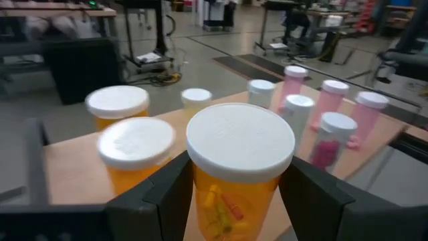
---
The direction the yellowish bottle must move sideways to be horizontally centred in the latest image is right.
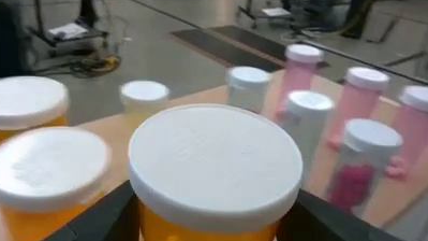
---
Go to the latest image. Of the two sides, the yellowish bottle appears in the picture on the left.
